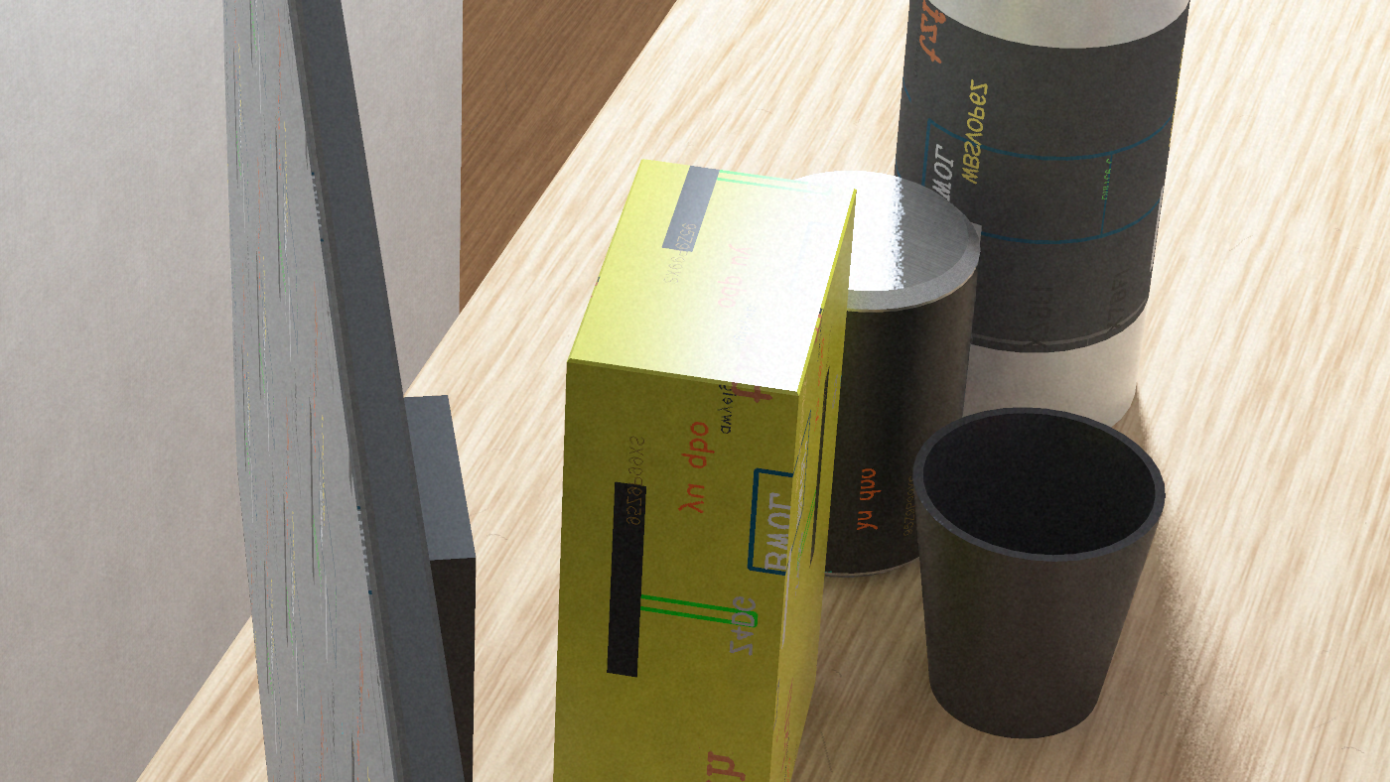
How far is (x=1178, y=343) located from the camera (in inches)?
52.24

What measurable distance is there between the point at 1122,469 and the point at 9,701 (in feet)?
2.393

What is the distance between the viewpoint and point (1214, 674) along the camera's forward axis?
1.185 m

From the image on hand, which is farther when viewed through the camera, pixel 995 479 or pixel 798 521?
pixel 995 479

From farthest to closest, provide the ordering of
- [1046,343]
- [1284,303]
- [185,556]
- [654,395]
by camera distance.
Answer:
1. [185,556]
2. [1284,303]
3. [1046,343]
4. [654,395]

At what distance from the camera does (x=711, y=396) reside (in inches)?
39.07

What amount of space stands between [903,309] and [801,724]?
0.419ft

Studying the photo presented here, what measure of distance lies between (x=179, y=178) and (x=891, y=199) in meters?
0.661

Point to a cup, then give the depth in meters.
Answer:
(1022, 608), 1.116 meters

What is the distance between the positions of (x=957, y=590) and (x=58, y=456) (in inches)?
27.28

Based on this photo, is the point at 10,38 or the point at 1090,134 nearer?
the point at 1090,134

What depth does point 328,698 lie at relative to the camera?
684 millimetres

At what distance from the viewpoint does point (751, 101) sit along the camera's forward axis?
1442mm

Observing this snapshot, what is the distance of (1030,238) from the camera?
122.3 centimetres

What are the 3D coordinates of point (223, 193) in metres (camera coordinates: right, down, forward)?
(-0.225, -0.094, 1.837)

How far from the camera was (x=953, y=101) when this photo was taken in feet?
3.960

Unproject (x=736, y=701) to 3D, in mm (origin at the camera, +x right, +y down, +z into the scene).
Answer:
(11, 85, 1051)

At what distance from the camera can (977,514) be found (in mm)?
1171
